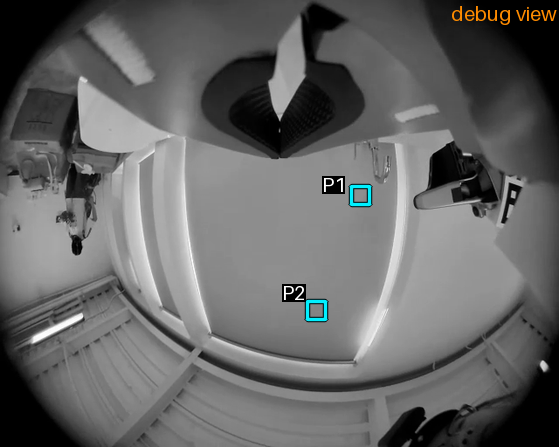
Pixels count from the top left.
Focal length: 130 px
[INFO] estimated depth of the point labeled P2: 82.8 centimetres.
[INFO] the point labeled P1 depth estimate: 66.4 centimetres.
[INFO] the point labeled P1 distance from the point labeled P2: 82.6 centimetres.
